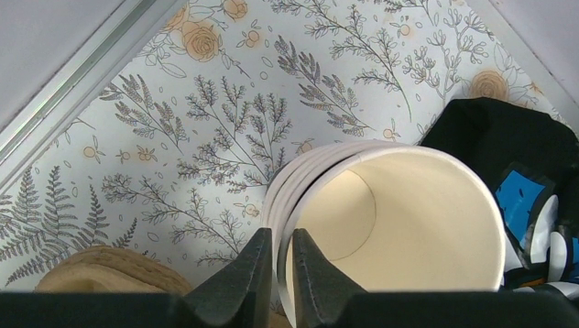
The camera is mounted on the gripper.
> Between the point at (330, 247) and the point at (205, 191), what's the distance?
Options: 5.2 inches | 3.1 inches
5.2 inches
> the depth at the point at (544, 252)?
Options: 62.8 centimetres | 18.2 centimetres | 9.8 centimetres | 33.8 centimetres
33.8 centimetres
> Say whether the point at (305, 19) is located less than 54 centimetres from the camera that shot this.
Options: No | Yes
Yes
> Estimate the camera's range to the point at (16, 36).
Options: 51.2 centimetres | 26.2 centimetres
26.2 centimetres
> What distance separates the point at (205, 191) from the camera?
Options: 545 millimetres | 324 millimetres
324 millimetres
